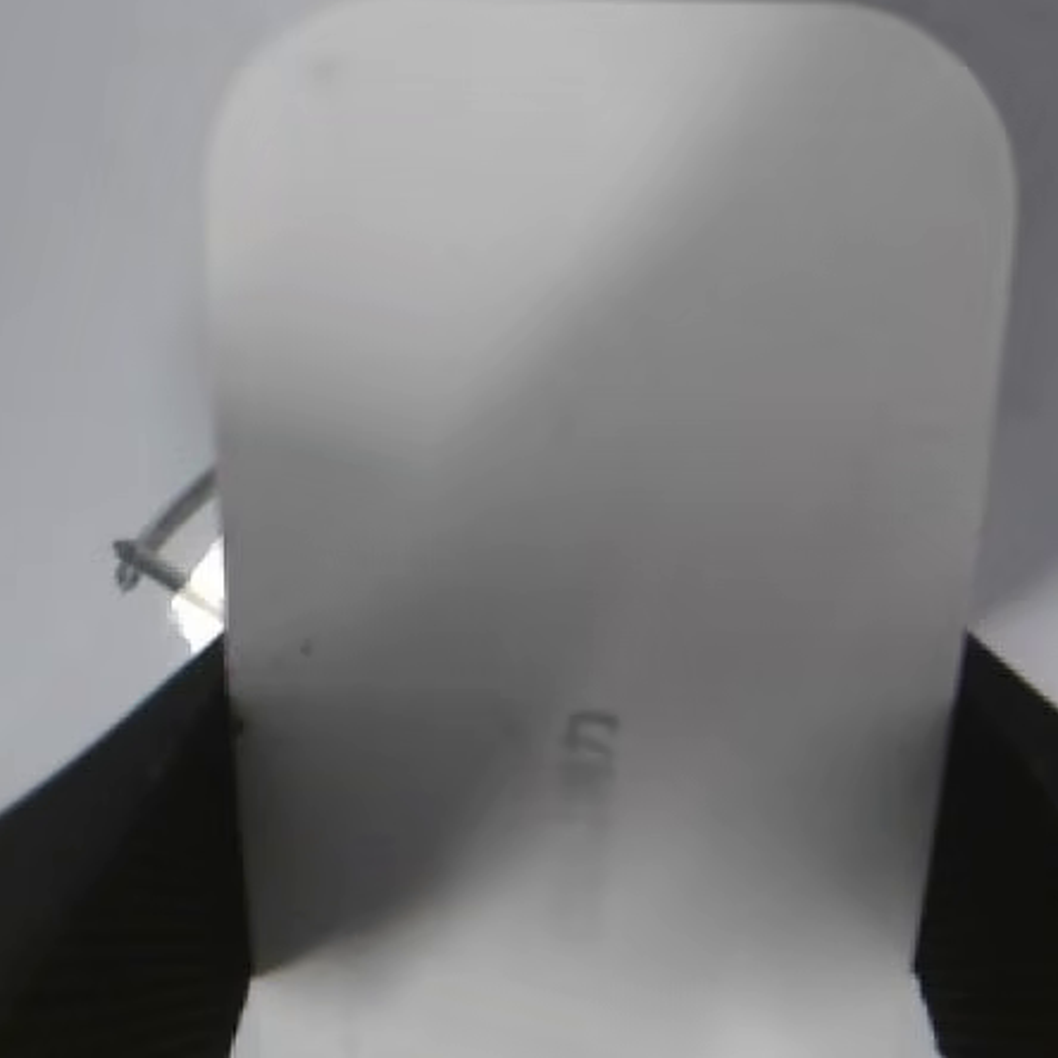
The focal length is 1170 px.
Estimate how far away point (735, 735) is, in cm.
9.6
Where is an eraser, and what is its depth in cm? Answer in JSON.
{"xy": [599, 511], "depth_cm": 9.3}
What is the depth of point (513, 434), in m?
0.09
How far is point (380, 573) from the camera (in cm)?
9.4
